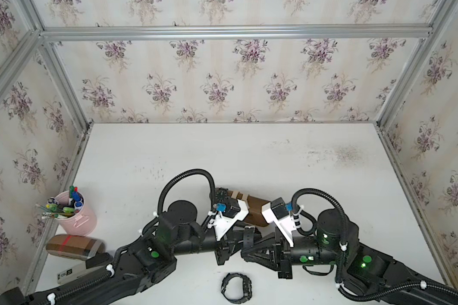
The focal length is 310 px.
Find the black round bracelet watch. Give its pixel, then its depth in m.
(247, 294), 0.783 m
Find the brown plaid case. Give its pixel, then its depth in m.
(73, 246), 0.866 m
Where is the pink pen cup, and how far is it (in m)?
(69, 208), 0.839 m
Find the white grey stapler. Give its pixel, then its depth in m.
(67, 269), 0.842 m
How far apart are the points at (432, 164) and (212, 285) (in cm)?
78.4
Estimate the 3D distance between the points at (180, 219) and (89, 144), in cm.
73.2
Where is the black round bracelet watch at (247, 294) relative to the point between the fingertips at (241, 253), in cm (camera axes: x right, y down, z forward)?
2.1, 14.2, 12.6
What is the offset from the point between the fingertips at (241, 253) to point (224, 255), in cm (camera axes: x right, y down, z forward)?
-3.6, -0.6, -3.2
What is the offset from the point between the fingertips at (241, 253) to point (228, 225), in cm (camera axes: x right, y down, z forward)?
-2.7, -6.5, -3.1
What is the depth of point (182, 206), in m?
0.602
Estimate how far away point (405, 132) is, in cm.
116.7
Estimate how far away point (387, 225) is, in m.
0.953
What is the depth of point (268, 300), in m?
0.812
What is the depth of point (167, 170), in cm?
108.6
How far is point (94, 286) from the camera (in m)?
0.491
